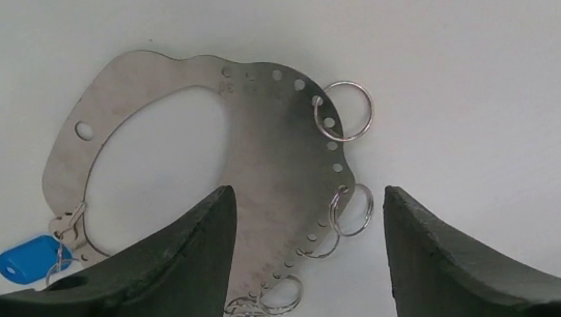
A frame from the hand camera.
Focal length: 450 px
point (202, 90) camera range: 18.1 centimeters
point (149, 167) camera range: 20.5 centimeters
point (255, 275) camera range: 22.4 centimeters
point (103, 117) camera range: 19.7 centimeters
